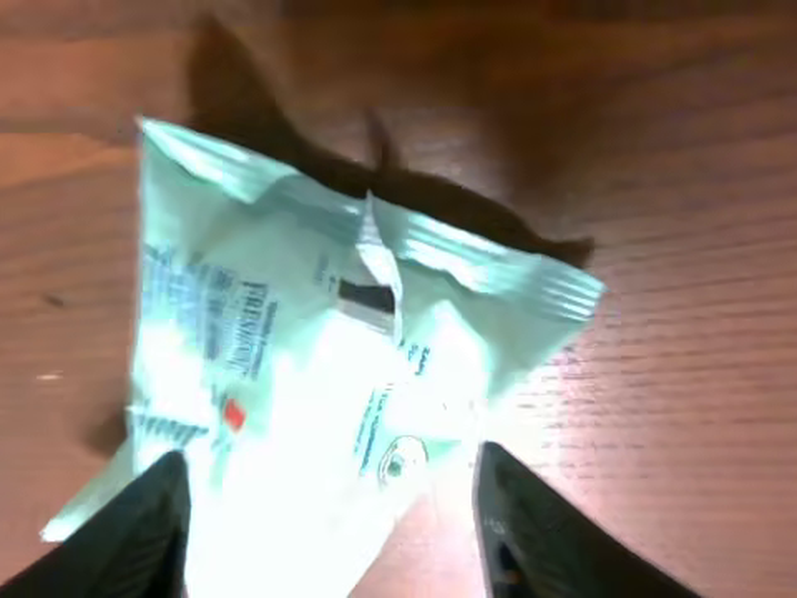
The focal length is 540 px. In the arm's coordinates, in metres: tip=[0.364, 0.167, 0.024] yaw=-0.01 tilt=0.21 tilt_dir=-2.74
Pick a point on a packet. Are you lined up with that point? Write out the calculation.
Packet: pixel (341, 323)
Going straight down, the gripper lands at: (331, 458)
Error right in the picture ≈ 0.001 m
Error up in the picture ≈ 0.028 m
Picture right, in the arm's axes = (cos(yaw), sin(yaw)) = (cos(-0.01), sin(-0.01)) = (1.000, -0.010)
Picture up, in the arm's axes = (-sin(yaw), cos(yaw)) = (0.010, 1.000)
Move = error right · picture right + error up · picture up = 0.001 · (1.000, -0.010) + 0.028 · (0.010, 1.000) = (0.001, 0.028) m
Goal = tip + move = (0.364, 0.167) + (0.001, 0.028) = (0.365, 0.195) m
Length of the move = √(0.001² + 0.028²) = 0.028 m
Lined up (within 0.02 m)? 0.028 ≥ 0.02, so no
